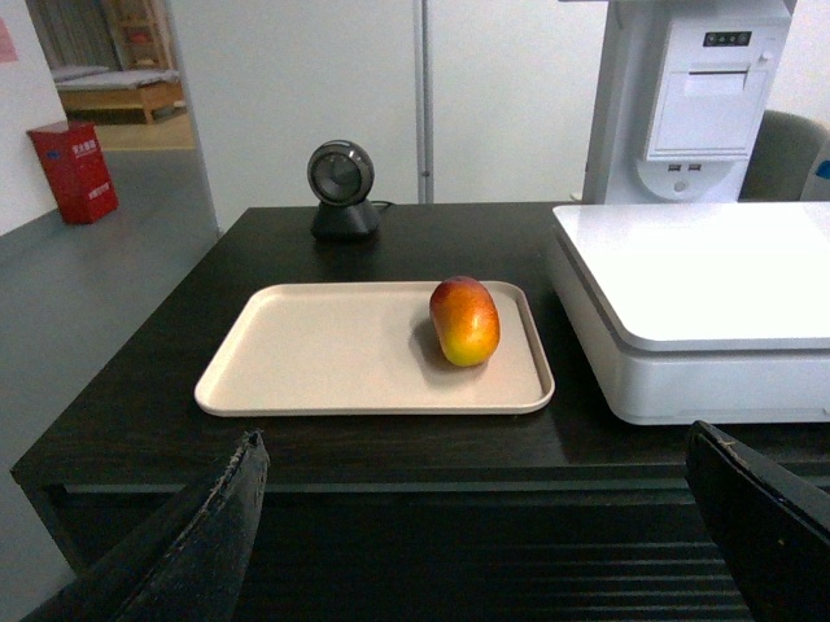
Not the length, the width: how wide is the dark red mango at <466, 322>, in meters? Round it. 0.06 meters
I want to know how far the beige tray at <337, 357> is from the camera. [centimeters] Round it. 50 centimeters
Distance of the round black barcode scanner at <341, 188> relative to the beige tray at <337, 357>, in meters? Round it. 0.32 meters
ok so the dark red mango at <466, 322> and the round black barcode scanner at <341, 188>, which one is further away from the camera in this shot The round black barcode scanner
